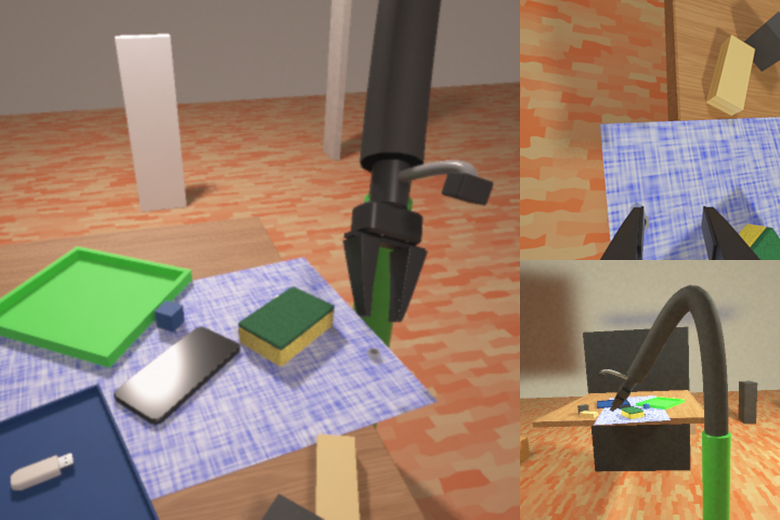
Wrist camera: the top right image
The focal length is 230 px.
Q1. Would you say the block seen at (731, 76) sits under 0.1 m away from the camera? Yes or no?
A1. no

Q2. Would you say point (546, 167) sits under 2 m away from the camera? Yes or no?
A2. yes

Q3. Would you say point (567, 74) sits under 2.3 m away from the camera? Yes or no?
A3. yes

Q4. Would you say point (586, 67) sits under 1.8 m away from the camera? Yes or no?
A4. yes

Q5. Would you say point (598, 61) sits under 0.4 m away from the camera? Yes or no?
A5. no

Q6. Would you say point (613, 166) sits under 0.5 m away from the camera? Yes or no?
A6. yes

